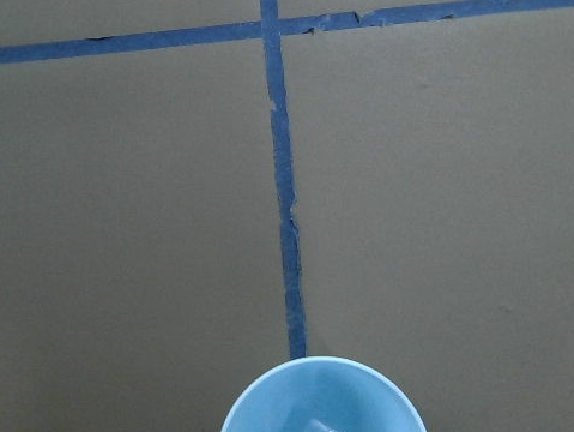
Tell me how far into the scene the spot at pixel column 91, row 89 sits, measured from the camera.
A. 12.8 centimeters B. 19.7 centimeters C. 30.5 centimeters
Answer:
C
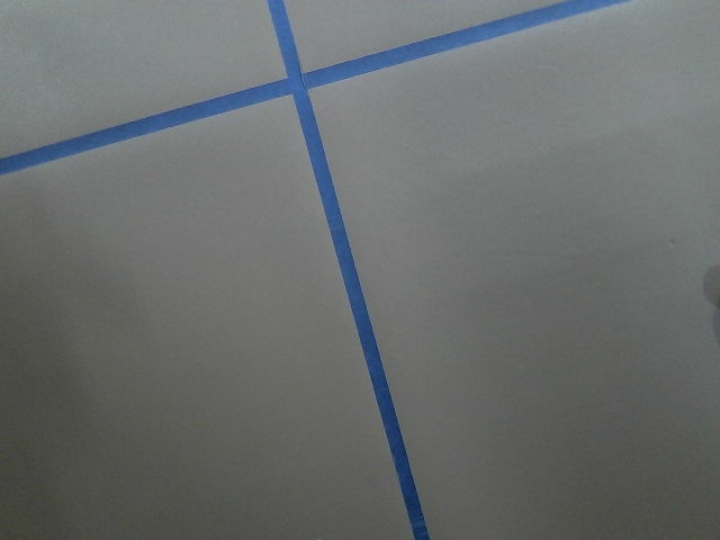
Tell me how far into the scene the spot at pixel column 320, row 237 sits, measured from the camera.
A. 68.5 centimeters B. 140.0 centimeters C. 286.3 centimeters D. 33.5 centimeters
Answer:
D
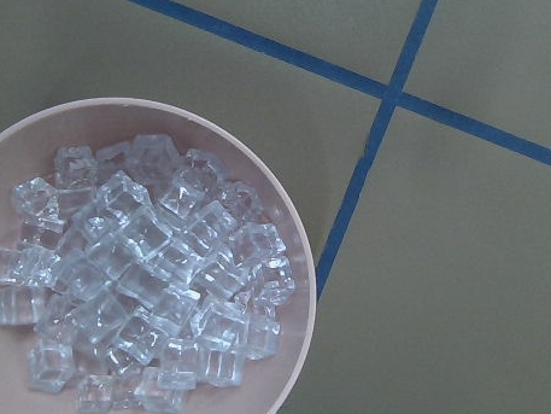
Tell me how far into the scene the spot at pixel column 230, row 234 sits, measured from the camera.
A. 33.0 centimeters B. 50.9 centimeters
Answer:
A
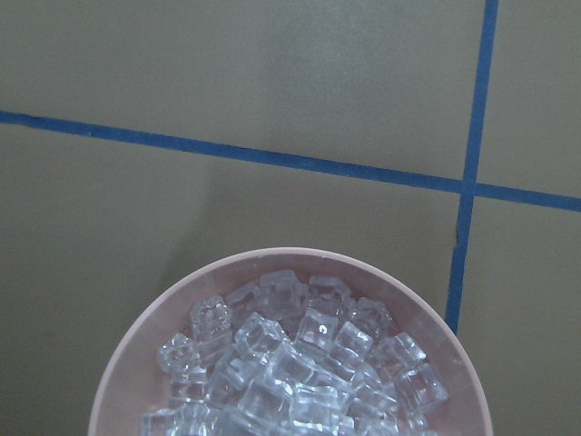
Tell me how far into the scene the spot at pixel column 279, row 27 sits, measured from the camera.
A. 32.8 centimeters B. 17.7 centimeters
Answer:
A
